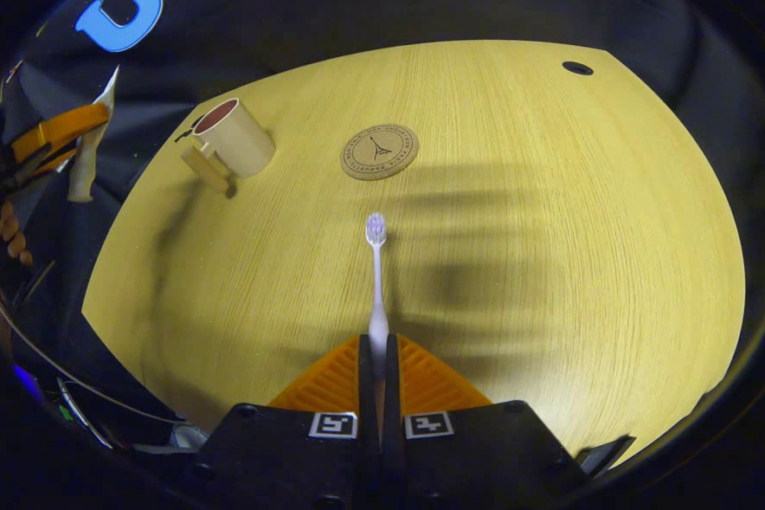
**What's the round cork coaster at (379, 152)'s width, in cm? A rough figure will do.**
9

